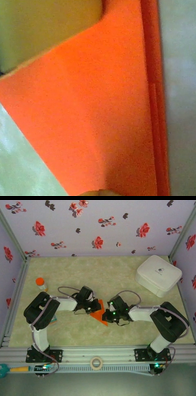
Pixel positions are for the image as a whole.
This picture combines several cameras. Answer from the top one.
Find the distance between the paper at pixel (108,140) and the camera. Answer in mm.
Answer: 88 mm.
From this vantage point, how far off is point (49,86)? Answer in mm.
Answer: 104 mm.
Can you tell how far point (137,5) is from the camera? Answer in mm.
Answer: 68 mm.
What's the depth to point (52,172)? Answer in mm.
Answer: 120 mm.
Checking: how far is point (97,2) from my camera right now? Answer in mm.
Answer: 73 mm.
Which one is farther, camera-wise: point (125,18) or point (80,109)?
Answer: Point (80,109).
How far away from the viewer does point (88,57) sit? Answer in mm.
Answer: 85 mm.
